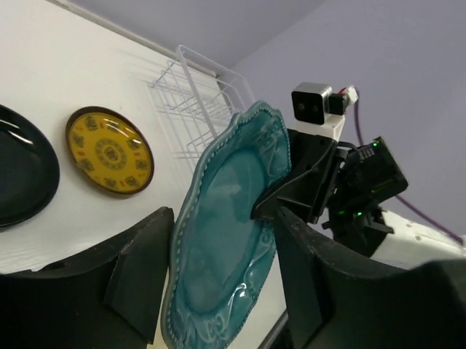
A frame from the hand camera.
(1) Would the yellow plate at (107, 147) be in the half of this photo touching the neighbouring image if the neighbour went on the right?
Solution: No.
(2) If someone blew on the yellow plate at (107, 147) from the side facing away from the middle of the photo, which way would it drift in the image, right or left?
Solution: Right.
